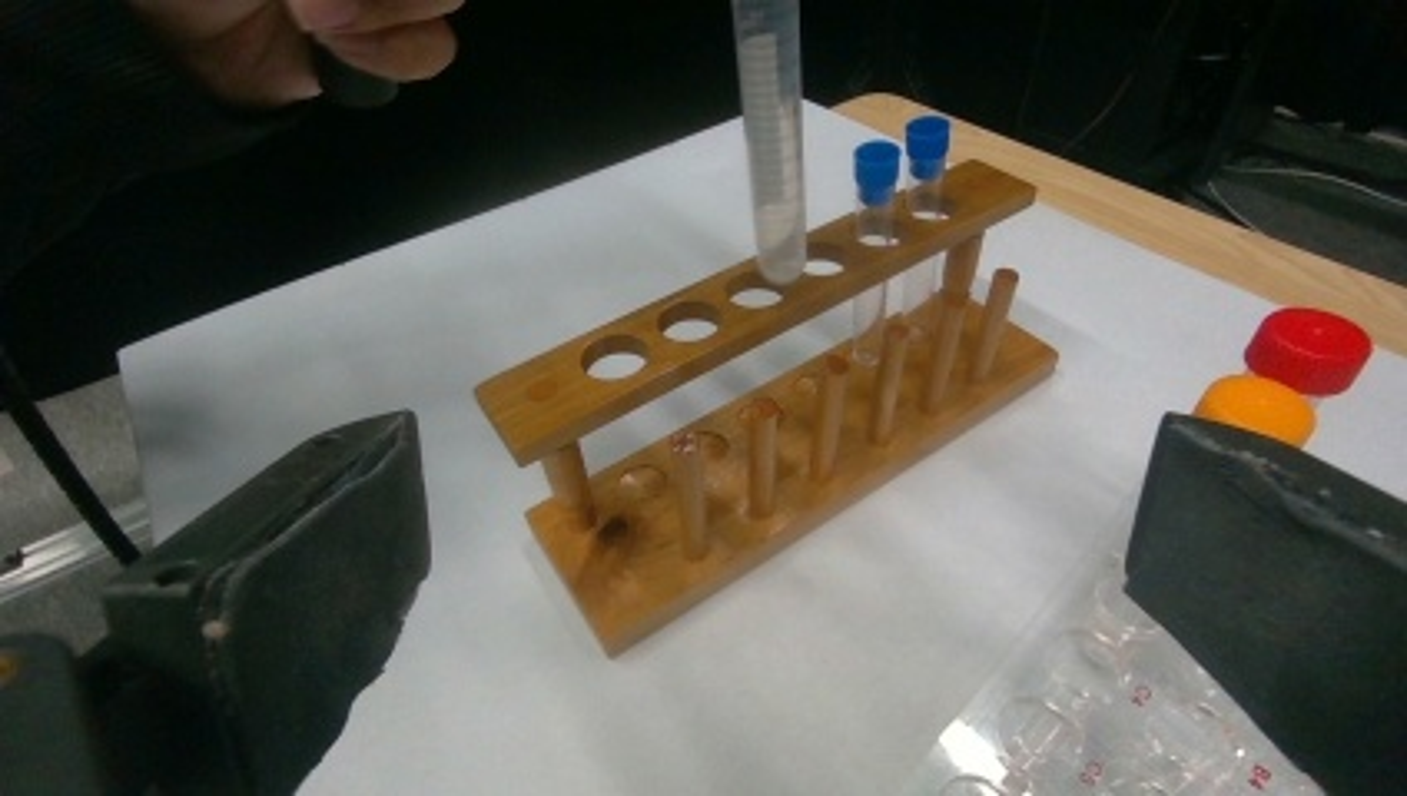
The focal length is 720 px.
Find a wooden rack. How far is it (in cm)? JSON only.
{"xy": [652, 529], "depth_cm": 27.4}
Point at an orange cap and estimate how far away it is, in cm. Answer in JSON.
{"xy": [1249, 402], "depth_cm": 15.8}
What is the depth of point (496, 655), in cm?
25.8
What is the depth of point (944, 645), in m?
0.250
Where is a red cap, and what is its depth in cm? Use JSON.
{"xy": [1312, 346], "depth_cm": 16.1}
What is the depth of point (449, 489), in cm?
31.6
